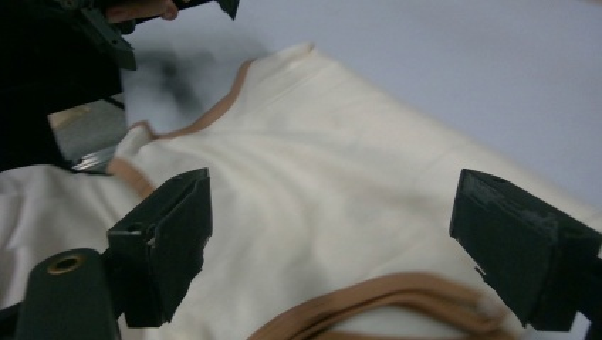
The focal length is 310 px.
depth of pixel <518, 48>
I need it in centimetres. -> 29.7 centimetres, roughly.
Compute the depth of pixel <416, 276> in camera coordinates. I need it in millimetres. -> 161 millimetres.
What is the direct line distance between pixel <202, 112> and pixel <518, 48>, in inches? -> Close to 12.2 inches.
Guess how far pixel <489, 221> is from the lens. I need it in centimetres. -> Approximately 8.0 centimetres.
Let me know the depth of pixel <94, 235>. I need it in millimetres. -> Around 234 millimetres.
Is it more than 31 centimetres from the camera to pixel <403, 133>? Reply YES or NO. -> NO
